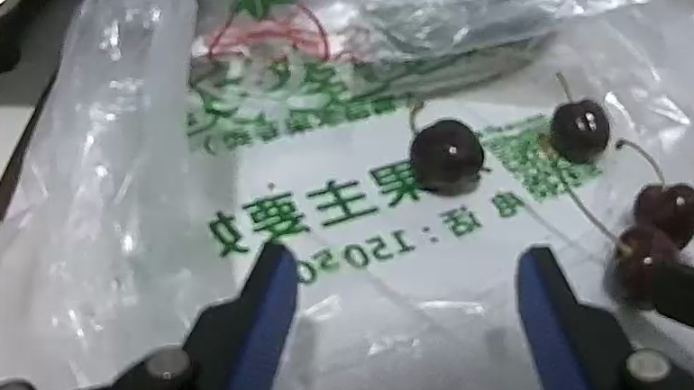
[request] Check whether the width of the dark cherry at (448,155) is under 10mm.
[reply] No.
